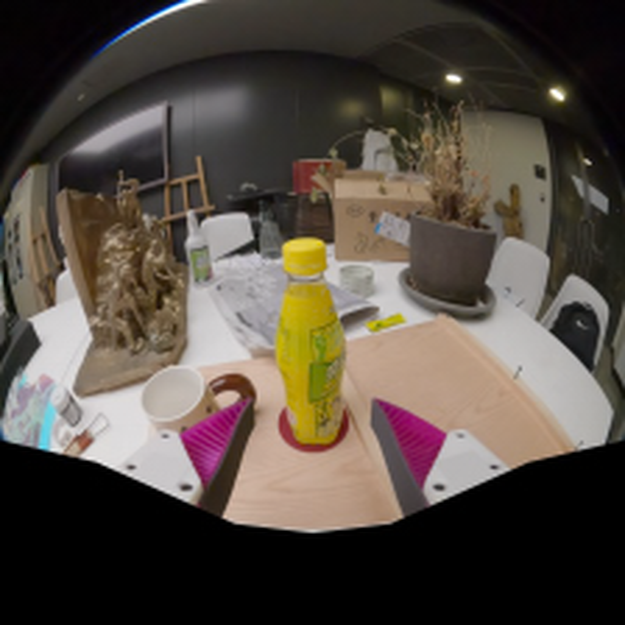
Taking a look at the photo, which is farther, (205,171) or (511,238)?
(205,171)

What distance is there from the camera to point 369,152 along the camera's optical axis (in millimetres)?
1851

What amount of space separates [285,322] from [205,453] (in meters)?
0.11

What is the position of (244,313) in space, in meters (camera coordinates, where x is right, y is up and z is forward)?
(-0.148, -0.005, 0.512)

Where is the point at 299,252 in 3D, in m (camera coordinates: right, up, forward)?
(-0.008, 0.039, 0.157)

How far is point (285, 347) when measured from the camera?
0.624 feet

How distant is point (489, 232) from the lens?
39.1 cm

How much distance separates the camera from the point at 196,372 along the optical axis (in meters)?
0.25

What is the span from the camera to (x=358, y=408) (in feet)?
0.95

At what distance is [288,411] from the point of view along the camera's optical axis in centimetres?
24.3

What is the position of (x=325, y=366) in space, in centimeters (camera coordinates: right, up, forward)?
(1.0, -4.4, 19.2)

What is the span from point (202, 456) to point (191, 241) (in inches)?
25.59

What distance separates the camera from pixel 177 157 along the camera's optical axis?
1.66m

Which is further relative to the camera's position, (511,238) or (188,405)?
(511,238)

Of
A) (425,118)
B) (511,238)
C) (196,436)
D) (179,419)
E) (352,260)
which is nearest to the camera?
(196,436)

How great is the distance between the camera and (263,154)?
1.95 metres

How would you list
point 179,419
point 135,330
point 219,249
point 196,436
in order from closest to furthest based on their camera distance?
point 196,436 → point 179,419 → point 135,330 → point 219,249

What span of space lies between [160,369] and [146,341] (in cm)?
7.2

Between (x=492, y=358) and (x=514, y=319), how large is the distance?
243 mm

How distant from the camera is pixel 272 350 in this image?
0.39 metres

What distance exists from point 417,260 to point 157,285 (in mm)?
620

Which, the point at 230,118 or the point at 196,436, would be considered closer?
the point at 196,436

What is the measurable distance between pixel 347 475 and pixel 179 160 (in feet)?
8.22
